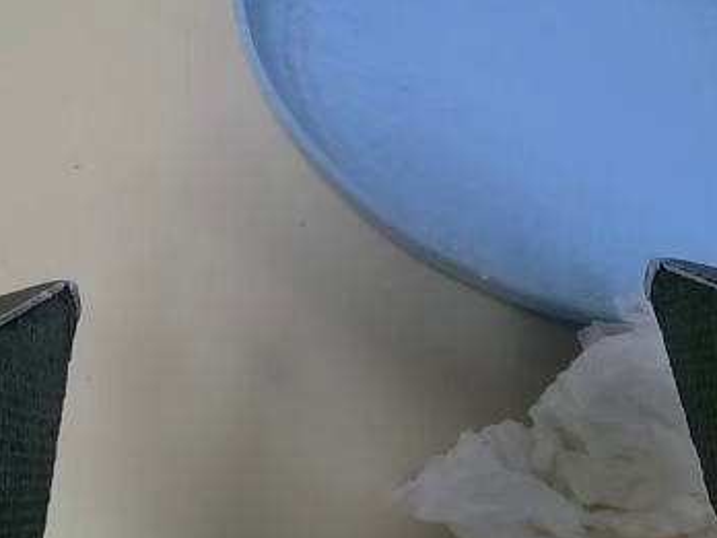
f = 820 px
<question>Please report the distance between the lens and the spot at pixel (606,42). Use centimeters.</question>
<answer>25.5</answer>
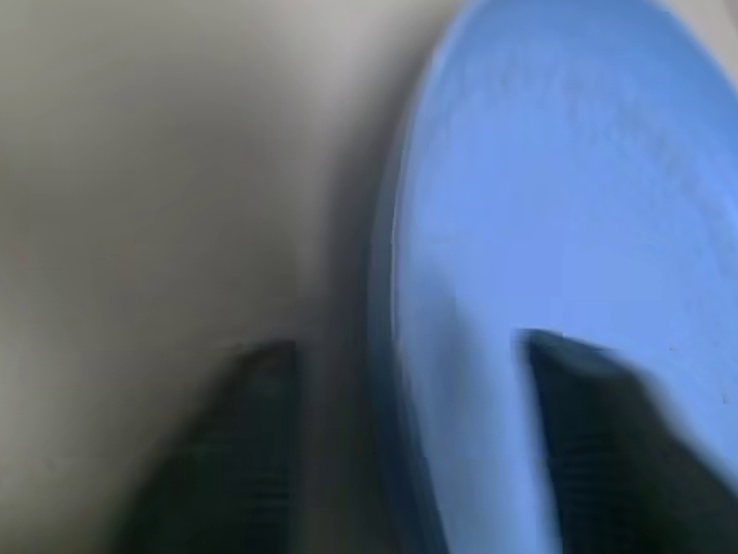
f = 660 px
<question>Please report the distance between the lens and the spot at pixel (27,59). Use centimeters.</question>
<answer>9.9</answer>
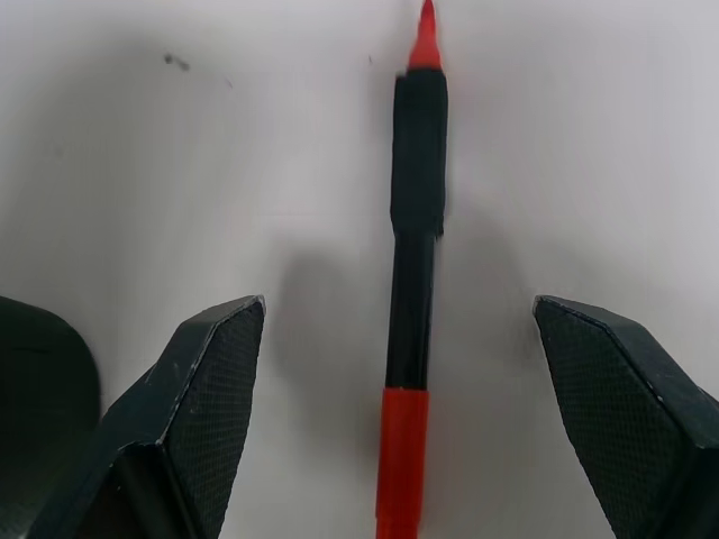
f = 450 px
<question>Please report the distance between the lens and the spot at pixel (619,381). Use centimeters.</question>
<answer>6.8</answer>
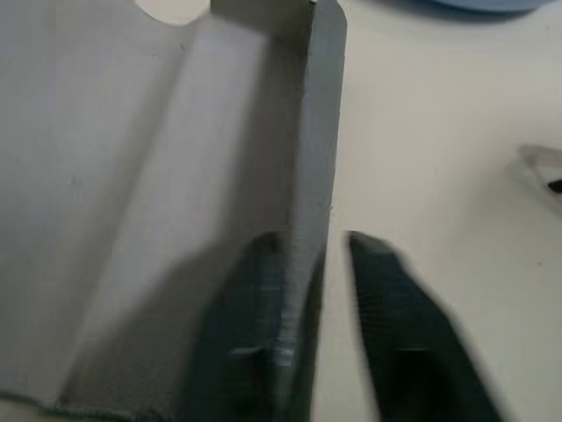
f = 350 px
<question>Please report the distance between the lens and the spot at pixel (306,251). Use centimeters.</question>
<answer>9.1</answer>
